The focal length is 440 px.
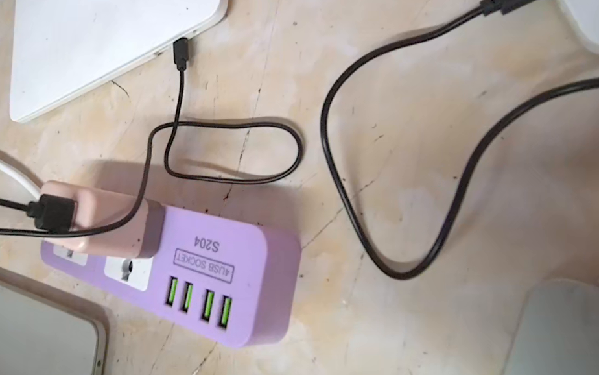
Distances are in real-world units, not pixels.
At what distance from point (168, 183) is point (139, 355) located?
0.308 feet

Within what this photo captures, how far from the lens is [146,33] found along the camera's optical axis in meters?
0.252

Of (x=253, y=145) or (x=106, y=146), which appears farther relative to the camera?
(x=106, y=146)

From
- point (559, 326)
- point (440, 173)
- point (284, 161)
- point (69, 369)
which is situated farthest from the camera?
point (69, 369)

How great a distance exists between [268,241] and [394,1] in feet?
0.369

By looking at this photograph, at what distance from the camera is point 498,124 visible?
0.567 feet

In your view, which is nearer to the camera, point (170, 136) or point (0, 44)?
point (170, 136)

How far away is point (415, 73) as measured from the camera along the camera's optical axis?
198mm

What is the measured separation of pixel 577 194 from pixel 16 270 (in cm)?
33.7

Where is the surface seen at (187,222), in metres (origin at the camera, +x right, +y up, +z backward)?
(-0.053, -0.015, -0.196)

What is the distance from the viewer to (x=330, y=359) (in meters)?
0.192

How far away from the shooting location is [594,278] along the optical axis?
0.164 metres

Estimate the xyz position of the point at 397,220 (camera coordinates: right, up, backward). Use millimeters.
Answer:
(36, -13, -191)

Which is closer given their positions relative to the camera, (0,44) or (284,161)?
(284,161)

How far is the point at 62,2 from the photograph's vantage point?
0.978ft

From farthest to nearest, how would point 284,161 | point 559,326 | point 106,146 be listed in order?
point 106,146 > point 284,161 > point 559,326

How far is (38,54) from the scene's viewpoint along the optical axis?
303mm

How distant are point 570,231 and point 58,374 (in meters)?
0.265

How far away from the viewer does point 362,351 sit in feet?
0.615

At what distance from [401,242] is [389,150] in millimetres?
36

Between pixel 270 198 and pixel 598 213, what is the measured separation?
11.9cm

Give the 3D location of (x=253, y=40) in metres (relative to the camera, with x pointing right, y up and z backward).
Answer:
(-0.026, 0.073, -0.236)
